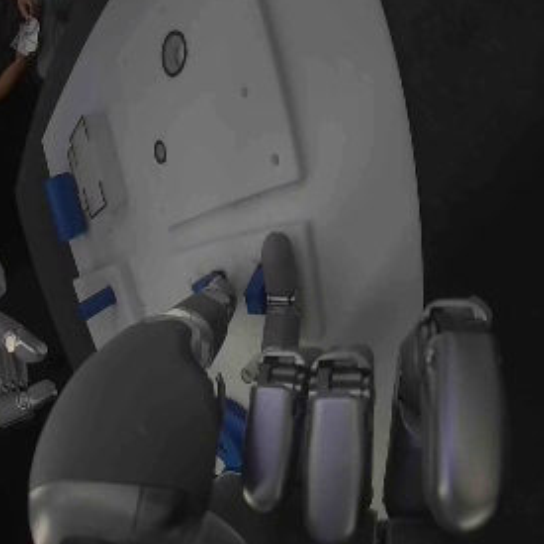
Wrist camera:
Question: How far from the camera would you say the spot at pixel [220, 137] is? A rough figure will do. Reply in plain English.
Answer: Along the camera's viewing axis, the spot at pixel [220, 137] is 14 centimetres out.

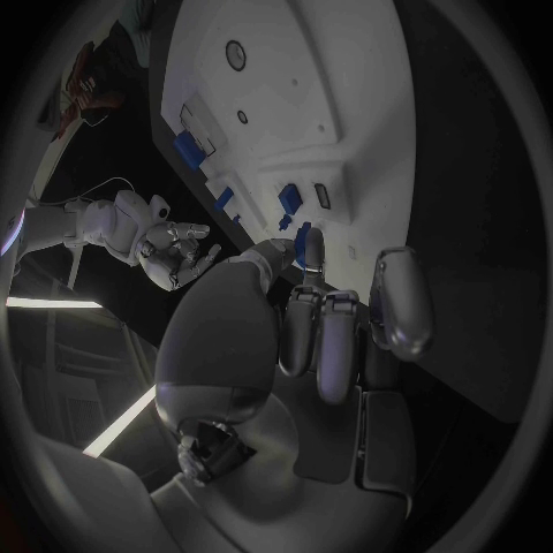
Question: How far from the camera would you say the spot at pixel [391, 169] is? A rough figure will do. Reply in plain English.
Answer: Along the camera's viewing axis, the spot at pixel [391, 169] is 8 centimetres out.

